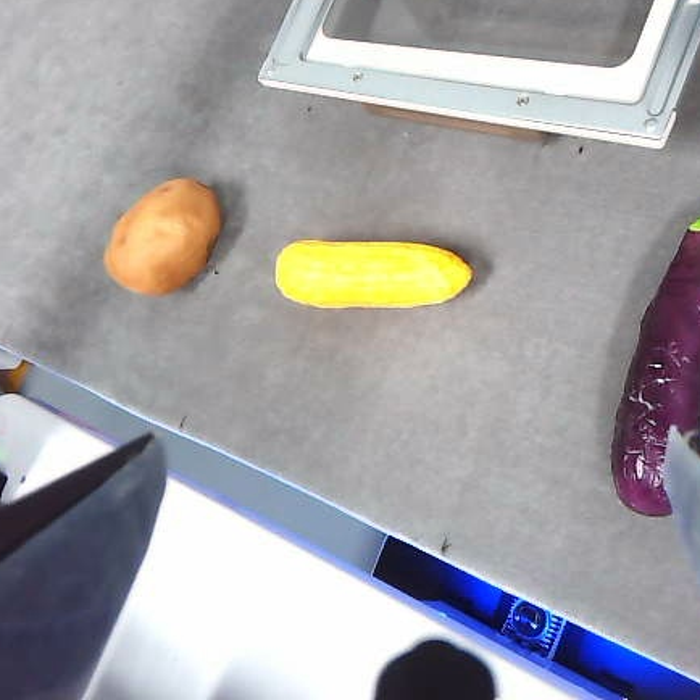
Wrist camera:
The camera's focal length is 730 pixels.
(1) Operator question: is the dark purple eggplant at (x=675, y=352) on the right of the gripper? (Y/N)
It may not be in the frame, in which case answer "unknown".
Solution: Y.
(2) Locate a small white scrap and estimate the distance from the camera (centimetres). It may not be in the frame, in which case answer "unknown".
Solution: unknown
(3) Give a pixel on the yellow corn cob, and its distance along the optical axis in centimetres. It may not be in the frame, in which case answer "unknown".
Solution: (x=373, y=271), 44.1 centimetres
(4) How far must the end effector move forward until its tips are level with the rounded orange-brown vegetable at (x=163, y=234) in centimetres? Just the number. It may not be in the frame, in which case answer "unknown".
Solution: 39.0
